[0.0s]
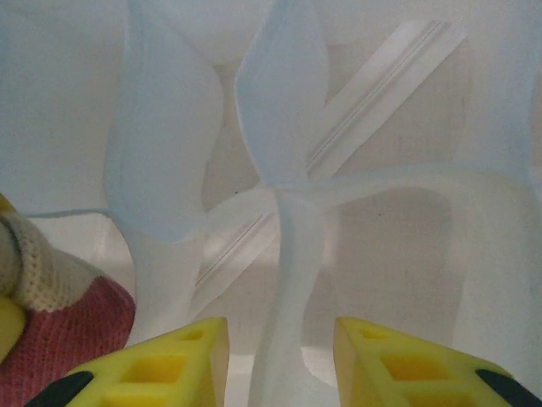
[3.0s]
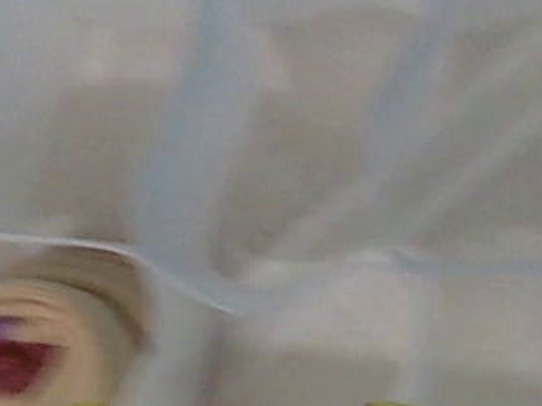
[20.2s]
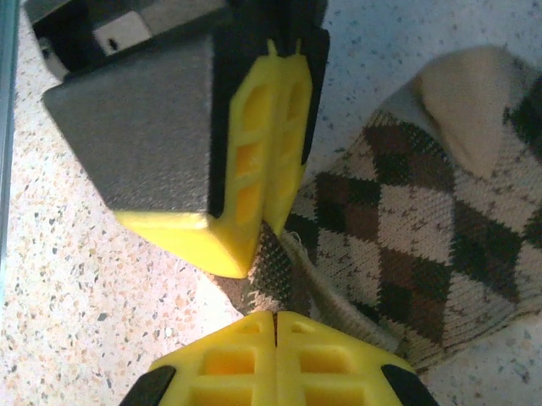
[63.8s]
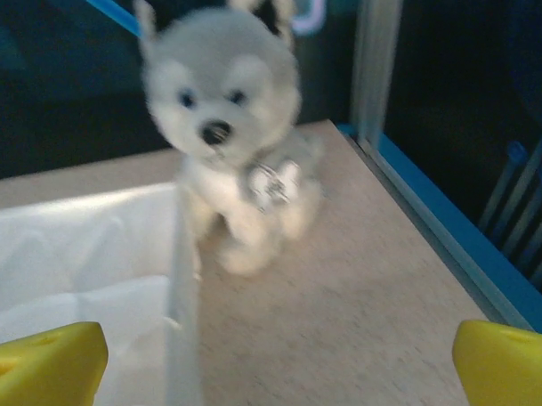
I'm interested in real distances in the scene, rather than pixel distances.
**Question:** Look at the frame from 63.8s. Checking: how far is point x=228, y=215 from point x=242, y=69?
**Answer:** 128 millimeters

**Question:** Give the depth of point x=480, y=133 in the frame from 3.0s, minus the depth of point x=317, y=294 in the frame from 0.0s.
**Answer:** 75 millimeters

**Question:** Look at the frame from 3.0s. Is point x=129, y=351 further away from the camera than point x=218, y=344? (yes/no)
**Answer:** no

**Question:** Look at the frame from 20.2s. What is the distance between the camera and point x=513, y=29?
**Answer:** 133 millimeters

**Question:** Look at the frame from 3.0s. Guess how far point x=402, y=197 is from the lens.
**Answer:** 247 millimeters

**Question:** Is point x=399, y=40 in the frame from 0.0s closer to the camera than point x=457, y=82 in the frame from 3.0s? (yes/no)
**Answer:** yes

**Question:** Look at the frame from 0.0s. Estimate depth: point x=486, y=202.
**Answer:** 154 millimeters

